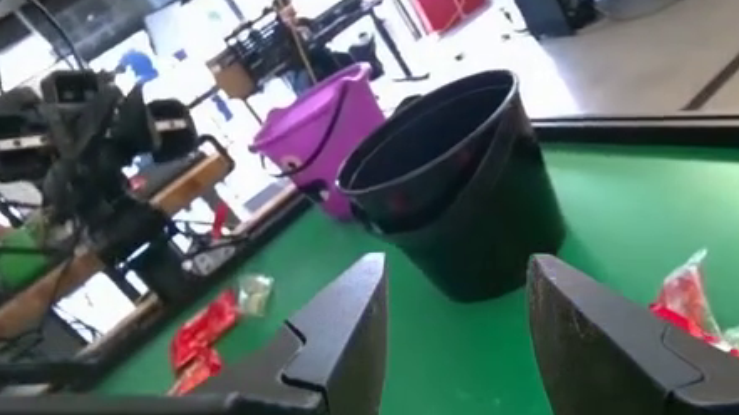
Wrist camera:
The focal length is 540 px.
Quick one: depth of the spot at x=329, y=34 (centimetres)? 442.9 centimetres.
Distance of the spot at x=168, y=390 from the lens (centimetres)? 58.7 centimetres.
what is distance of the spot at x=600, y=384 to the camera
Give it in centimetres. 7.3 centimetres.
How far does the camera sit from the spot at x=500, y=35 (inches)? 168.2 inches.
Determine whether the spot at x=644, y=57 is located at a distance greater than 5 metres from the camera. No.
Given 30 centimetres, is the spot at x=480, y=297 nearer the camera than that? No.
